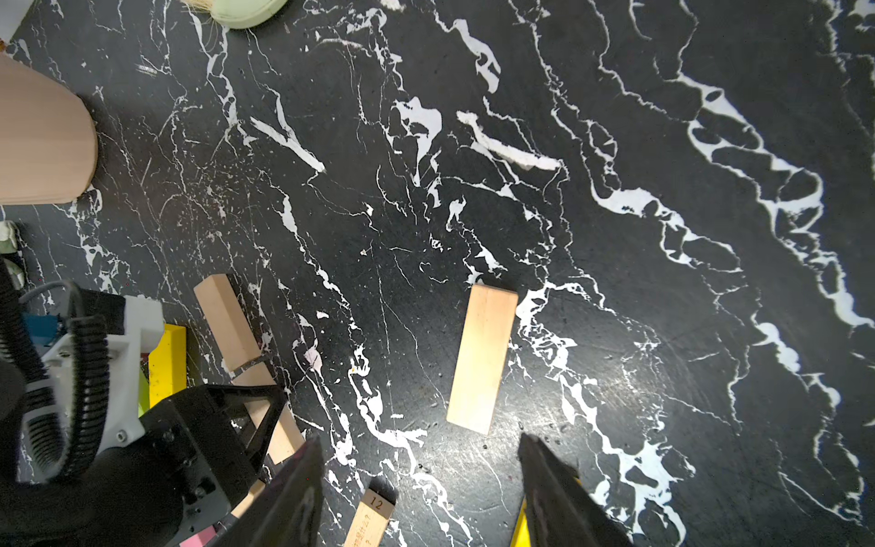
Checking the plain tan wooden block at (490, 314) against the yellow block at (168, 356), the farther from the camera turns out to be the yellow block.
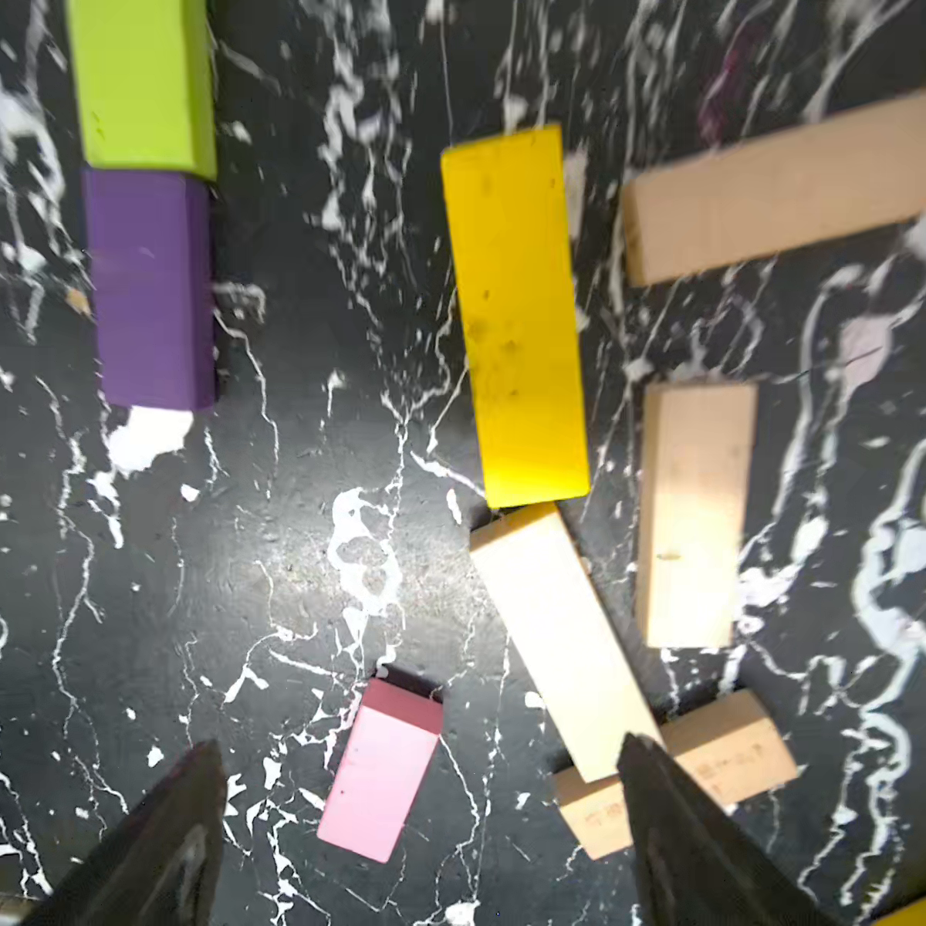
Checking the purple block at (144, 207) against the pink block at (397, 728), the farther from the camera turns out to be the pink block.
